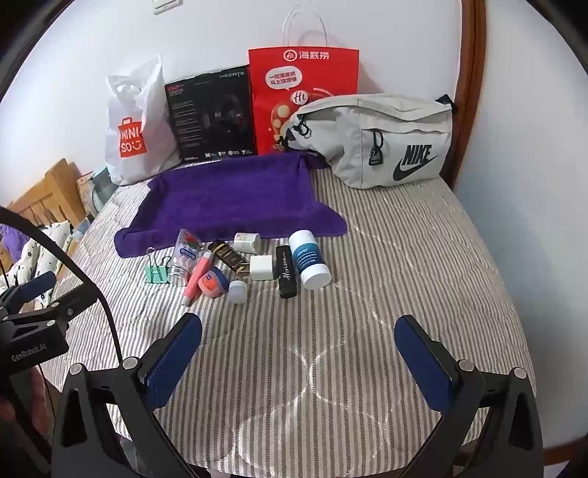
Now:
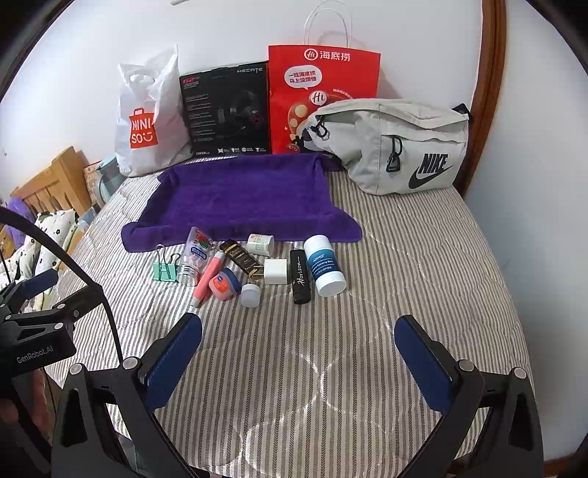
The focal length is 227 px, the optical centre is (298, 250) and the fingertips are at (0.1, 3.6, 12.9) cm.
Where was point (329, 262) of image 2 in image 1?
[313, 255]
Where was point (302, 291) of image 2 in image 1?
[288, 285]
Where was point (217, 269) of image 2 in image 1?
[206, 268]
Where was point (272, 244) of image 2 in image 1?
[259, 241]
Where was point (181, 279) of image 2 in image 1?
[172, 280]
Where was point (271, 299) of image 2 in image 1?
[258, 295]
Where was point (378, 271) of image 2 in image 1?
[364, 263]
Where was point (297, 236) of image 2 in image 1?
[283, 233]
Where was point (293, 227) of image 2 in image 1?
[278, 225]
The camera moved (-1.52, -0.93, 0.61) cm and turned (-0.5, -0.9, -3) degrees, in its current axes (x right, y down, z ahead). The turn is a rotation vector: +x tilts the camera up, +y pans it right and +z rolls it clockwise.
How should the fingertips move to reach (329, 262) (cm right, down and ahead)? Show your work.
In image 1: (313, 255)
Lens distortion: small
With the camera's turn undone = (313, 255) rotated by (0.5, 0.9, 3) degrees = (316, 254)
Shift in x = 316 - 329 = -13 px
Pixels from centre = 316 - 298 = 18 px
Depth = (focal length · move right - pixels from centre · move ahead) / shift = (227 · (-1.52) - 18 · 0.61) / (-13) = (-345.04 - 10.98) / (-13) = -356.02 / (-13) = 27.4 cm
Right of the camera = (x - centre x) · depth / focal length = (329 - 298) · 27.4 / 227 = 3.7 cm
Down from the camera = (y - centre y) · depth / focal length = (262 - 250) · 27.4 / 227 = 1.4 cm
From the fingertips = (right, down, depth) - fingertips = (3.7, 1.4, 27.4) - (0.1, 3.6, 12.9) = (3.6, -2.2, 14.5) cm
Would closing now pinch that exact spot? no
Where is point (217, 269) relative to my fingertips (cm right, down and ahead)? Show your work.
In image 1: (206, 268)
Lens distortion: small
With the camera's turn undone = (206, 268) rotated by (0.5, 0.9, 3) degrees = (209, 261)
Shift in x = 209 - 217 = -8 px, too small to triangulate
Depth ≈ 29.2 cm
Right of the camera ≈ -11.0 cm
Down from the camera ≈ 2.5 cm
From the fingertips = (right, down, depth) - fingertips = (-11.0, 2.5, 29.2) - (0.1, 3.6, 12.9) = (-11.1, -1.1, 16.3) cm
Would closing now pinch that exact spot? no
